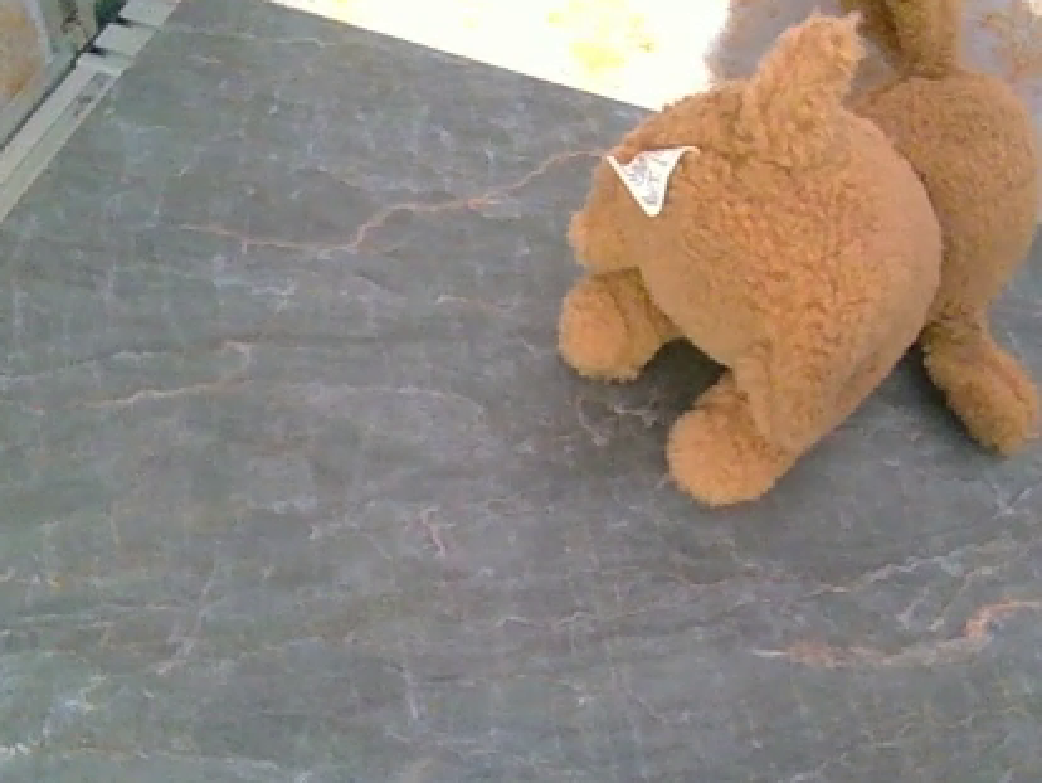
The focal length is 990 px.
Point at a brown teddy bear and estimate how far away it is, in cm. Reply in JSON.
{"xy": [801, 225], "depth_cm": 32.6}
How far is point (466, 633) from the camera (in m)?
0.366
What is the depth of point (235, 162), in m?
0.474
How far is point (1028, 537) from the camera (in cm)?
43.8
